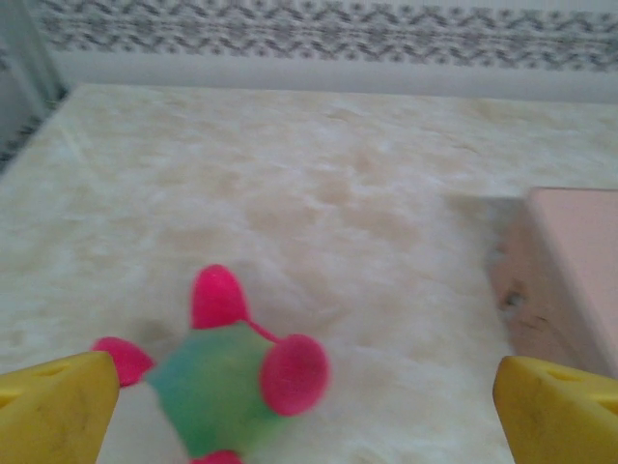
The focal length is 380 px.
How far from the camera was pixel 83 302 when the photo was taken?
0.304 m

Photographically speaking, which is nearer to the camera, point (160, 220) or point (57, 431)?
point (57, 431)

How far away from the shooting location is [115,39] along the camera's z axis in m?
0.494

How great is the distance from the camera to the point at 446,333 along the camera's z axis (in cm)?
29.1

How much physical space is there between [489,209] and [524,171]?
0.277 feet

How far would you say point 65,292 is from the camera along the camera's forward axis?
31.0cm

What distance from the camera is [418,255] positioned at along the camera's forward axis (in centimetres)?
34.1

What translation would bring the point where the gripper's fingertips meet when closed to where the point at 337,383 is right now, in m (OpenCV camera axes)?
(0.024, 0.070, 0.172)

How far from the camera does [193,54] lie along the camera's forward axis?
506 mm

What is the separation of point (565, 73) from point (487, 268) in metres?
0.354

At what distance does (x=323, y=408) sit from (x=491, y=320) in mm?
152

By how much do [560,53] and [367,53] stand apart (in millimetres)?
249

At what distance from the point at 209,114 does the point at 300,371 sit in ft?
1.253

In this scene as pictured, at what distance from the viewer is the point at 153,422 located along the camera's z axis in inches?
7.23

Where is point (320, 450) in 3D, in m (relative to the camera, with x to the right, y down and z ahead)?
(0.011, 0.136, 0.239)

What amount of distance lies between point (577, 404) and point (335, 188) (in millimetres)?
338

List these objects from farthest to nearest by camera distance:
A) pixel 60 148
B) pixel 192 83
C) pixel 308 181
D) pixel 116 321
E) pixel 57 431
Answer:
pixel 192 83 → pixel 60 148 → pixel 308 181 → pixel 116 321 → pixel 57 431

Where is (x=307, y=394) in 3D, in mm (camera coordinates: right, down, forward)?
(3, 81, 193)

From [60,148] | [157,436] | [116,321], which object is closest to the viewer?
[157,436]

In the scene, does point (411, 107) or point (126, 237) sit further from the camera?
point (411, 107)

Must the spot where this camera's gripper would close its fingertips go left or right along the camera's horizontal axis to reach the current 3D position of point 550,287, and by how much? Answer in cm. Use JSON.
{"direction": "right", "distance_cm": 15.6}

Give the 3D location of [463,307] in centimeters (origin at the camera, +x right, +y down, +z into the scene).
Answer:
(13.1, 5.9, 30.6)

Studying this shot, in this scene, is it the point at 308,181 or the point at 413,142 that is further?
the point at 413,142

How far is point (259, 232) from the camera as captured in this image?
35.5 cm

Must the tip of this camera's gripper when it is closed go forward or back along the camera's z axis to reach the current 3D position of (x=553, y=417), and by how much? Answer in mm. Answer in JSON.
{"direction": "back", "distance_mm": 20}

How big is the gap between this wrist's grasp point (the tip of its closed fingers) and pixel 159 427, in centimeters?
12.8

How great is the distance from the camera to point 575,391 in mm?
72
